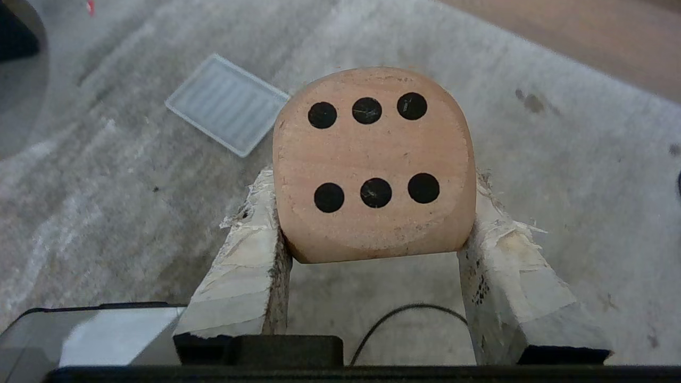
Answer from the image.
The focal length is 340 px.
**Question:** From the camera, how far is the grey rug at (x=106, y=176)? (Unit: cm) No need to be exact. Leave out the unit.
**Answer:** 79

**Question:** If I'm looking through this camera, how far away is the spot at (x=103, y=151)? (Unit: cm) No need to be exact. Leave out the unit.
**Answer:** 81

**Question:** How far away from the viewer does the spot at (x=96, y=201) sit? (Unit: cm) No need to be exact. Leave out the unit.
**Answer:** 77

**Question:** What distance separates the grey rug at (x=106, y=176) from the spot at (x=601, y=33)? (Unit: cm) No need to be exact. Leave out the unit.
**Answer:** 121

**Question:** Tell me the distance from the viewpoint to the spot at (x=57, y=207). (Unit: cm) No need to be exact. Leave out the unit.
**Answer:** 77

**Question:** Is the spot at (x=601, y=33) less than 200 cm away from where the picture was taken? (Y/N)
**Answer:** Y.

